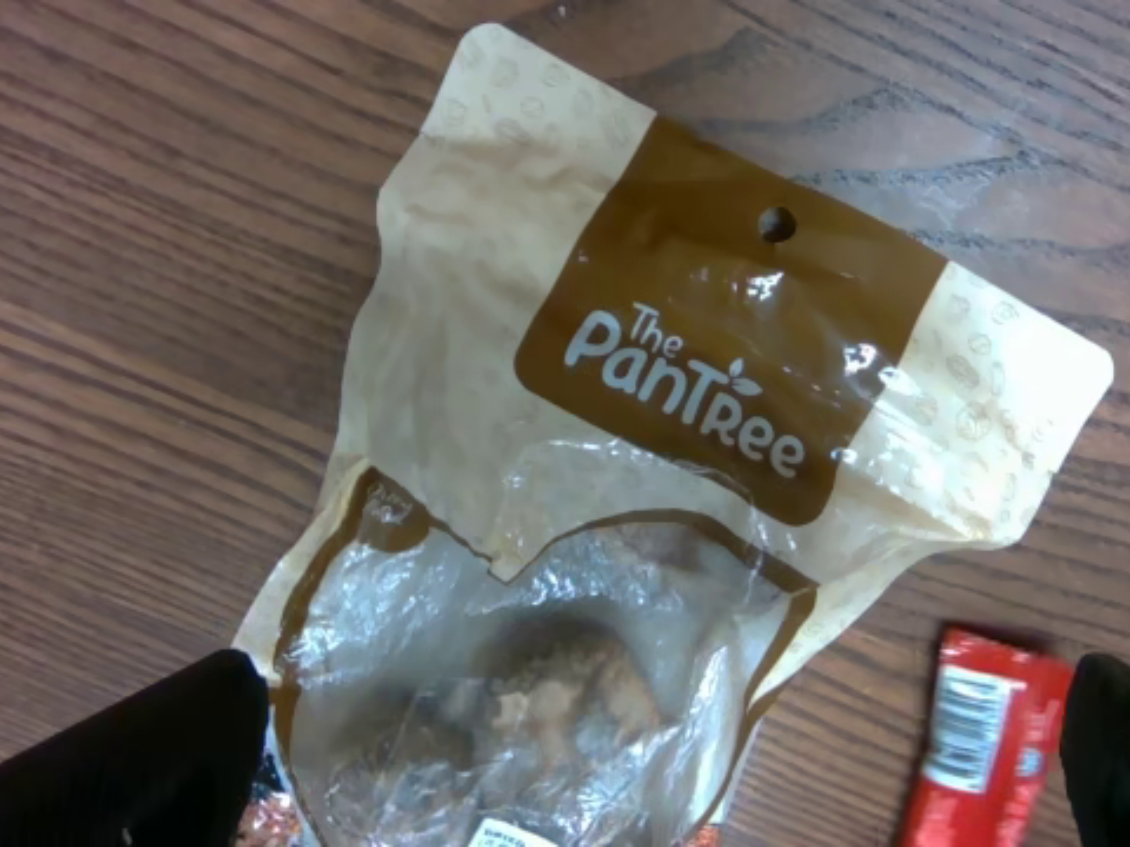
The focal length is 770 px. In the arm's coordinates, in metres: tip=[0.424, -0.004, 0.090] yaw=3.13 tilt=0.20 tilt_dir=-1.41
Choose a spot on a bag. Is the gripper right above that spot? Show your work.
Bag: pixel (700, 448)
Where the gripper would land: (661, 505)
Error right in the image ≈ 0.007 m
Error up in the image ≈ 0.013 m
Image right, in the arm's axes = (cos(yaw), sin(yaw)) = (cos(3.13), sin(3.13)) = (-1.000, 0.012)
Image up, in the arm's axes = (-sin(yaw), cos(yaw)) = (-0.012, -1.000)
Move = error right * image right + error up * image up = 0.007 * (-1.000, 0.012) + 0.013 * (-0.012, -1.000) = (-0.007, -0.013) m
Target = tip + move = (0.424, -0.004) + (-0.007, -0.013) = (0.417, -0.017) m
Length of the move = sqrt((-0.007)^2 + (-0.013)^2) = 0.015 m
Lined up (within 0.02 m)? 0.015 < 0.02, so yes
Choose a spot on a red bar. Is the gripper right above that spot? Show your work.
Red bar: pixel (978, 735)
Where the gripper would land: (661, 505)
Error right in the image ≈ 0.081 m
Error up in the image ≈ -0.068 m
Image right, in the arm's axes = (cos(yaw), sin(yaw)) = (cos(3.13), sin(3.13)) = (-1.000, 0.012)
Image up, in the arm's axes = (-sin(yaw), cos(yaw)) = (-0.012, -1.000)
Move = error right * image right + error up * image up = 0.081 * (-1.000, 0.012) + (-0.068) * (-0.012, -1.000) = (-0.080, 0.069) m
Target = tip + move = (0.424, -0.004) + (-0.080, 0.069) = (0.344, 0.065) m
Length of the move = sqrt((-0.080)^2 + 0.069^2) = 0.106 m
Lined up (within 0.02 m)? 0.106 >= 0.02, so no
